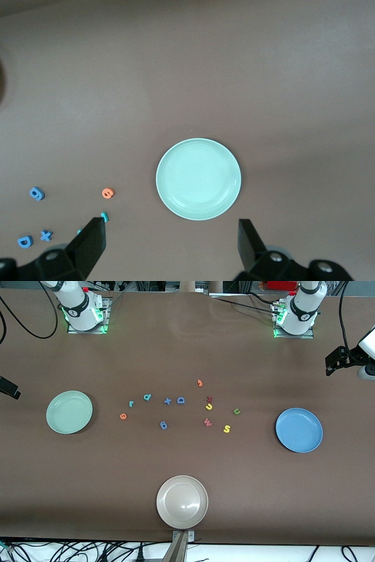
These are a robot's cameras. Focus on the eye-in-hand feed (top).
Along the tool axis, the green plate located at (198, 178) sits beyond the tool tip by 38 centimetres.
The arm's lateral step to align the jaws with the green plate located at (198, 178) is 4 centimetres to the right.
